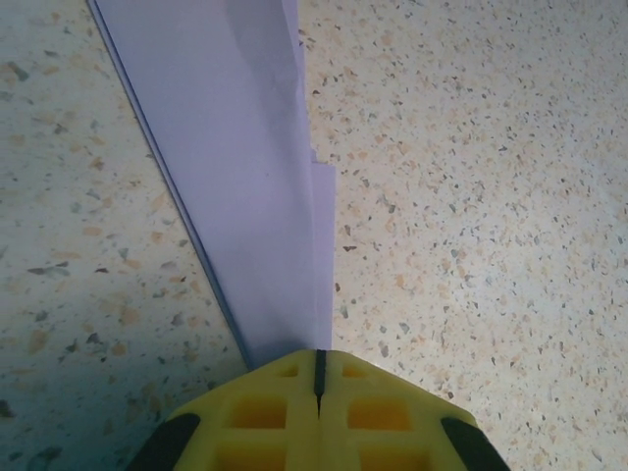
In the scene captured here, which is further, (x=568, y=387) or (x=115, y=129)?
(x=568, y=387)

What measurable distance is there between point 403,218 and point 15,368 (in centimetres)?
10.3

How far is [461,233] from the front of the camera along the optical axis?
131 millimetres

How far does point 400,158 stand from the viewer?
12.6cm

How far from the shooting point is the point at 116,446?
76 millimetres

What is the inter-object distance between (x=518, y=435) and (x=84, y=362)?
0.424ft

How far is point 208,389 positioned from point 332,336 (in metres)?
0.034

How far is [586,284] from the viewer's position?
158mm

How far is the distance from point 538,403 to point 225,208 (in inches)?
4.91

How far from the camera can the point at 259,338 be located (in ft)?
0.300

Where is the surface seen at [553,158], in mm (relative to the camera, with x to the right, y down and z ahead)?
(106, -34, 166)

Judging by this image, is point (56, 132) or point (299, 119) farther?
point (299, 119)

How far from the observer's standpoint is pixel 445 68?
0.480 ft

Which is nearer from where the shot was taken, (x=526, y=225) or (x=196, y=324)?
(x=196, y=324)

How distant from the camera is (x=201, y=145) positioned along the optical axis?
9.2 cm

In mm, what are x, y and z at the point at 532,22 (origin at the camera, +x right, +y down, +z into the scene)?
(106, -103, 183)

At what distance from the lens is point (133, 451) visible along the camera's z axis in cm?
7.7

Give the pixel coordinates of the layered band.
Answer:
(245,167)
